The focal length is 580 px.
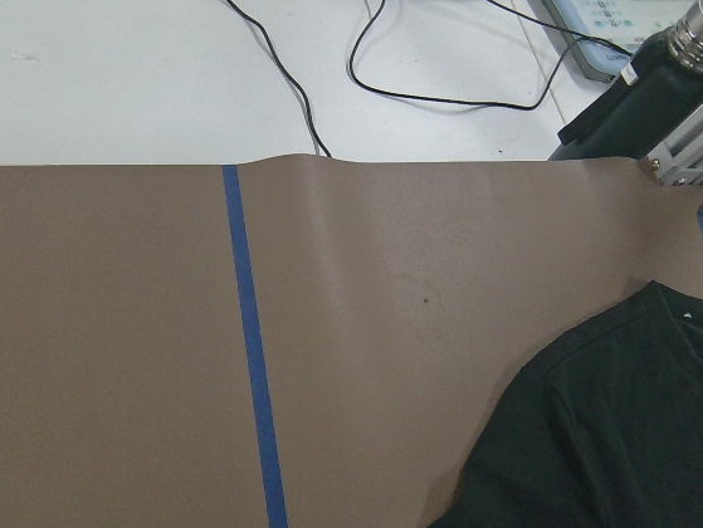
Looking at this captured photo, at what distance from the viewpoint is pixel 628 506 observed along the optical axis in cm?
35.9

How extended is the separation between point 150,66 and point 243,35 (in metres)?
0.106

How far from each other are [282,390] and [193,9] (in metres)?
0.454

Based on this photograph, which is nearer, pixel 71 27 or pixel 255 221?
pixel 255 221

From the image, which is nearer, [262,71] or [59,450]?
[59,450]

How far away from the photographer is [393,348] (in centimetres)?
37.7

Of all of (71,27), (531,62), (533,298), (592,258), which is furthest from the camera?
(531,62)

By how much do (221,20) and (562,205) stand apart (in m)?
0.399

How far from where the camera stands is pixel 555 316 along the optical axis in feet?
1.383

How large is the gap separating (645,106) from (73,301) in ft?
1.515

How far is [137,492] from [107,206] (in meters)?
0.175

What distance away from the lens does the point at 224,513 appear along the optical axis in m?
0.307

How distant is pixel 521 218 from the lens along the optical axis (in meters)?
0.456

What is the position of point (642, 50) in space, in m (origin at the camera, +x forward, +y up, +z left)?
(0.471, 0.172, -0.235)

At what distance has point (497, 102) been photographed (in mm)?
670

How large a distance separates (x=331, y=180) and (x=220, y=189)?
79mm

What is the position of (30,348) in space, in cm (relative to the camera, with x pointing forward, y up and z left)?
(32.2, -4.7, 17.5)

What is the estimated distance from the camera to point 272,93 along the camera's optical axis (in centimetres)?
59.1

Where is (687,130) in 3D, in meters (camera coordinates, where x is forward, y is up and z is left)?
(0.477, 0.110, -0.276)

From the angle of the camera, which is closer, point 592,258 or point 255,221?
point 255,221

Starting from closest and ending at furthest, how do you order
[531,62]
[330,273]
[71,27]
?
[330,273], [71,27], [531,62]

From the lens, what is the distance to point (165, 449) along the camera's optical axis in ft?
1.034

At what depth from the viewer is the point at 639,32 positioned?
0.759m
